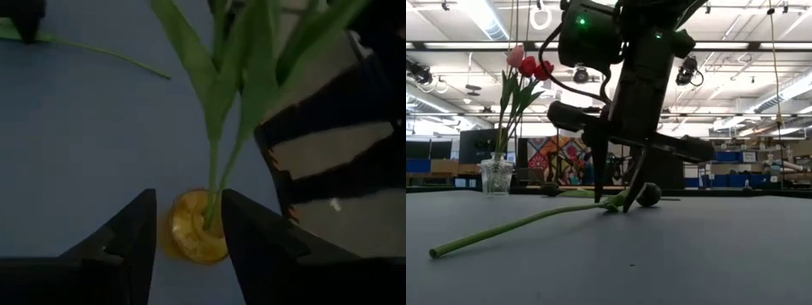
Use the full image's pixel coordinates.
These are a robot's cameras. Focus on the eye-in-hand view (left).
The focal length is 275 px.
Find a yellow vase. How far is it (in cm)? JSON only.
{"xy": [196, 229], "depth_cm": 25.5}
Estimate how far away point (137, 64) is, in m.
0.41
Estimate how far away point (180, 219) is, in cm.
26.5
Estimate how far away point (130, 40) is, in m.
0.42
